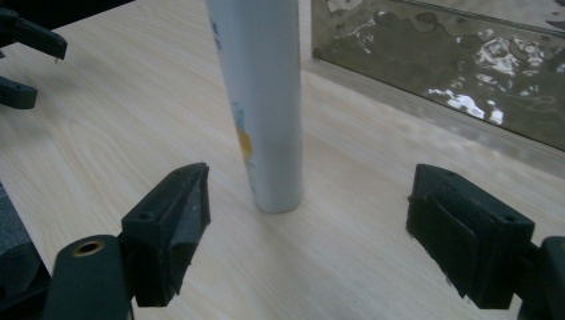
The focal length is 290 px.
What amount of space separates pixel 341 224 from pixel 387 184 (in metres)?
0.05

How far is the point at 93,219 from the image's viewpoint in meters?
0.20

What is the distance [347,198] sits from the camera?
195 millimetres

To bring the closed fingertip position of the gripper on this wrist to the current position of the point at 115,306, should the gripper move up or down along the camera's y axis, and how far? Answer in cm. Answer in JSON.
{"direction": "down", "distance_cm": 1.8}

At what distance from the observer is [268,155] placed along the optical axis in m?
0.15

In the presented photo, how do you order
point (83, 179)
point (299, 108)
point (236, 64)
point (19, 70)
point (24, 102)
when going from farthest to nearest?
1. point (19, 70)
2. point (24, 102)
3. point (83, 179)
4. point (299, 108)
5. point (236, 64)

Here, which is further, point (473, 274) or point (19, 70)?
point (19, 70)

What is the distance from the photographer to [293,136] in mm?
149

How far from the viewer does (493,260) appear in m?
0.07

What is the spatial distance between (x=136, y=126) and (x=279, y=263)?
184 millimetres

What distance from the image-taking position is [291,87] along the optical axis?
129 mm

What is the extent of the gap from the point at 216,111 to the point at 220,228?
0.399ft

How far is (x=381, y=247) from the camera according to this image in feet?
0.56

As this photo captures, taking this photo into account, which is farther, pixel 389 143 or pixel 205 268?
pixel 389 143

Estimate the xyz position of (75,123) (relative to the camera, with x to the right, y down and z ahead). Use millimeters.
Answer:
(-195, -34, 271)

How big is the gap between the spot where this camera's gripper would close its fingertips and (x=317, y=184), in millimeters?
93

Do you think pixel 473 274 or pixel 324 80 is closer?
pixel 473 274

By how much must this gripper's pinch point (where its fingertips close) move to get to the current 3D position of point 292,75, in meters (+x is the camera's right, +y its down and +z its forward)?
(-0.004, -0.043, 0.013)

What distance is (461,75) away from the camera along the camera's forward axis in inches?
8.60

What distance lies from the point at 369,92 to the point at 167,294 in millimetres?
247

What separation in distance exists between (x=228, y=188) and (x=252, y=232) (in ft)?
0.13

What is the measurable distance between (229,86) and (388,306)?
13.5 centimetres

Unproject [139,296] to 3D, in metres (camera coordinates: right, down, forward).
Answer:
(-0.034, 0.033, 0.069)

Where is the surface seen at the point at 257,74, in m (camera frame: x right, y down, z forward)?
(-0.010, -0.035, 0.118)

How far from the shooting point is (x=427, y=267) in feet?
0.53

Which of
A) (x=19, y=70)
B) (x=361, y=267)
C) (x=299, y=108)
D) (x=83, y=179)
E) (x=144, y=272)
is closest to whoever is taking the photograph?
(x=144, y=272)

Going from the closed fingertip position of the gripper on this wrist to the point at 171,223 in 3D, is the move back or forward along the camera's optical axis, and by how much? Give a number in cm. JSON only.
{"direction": "back", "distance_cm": 4.2}
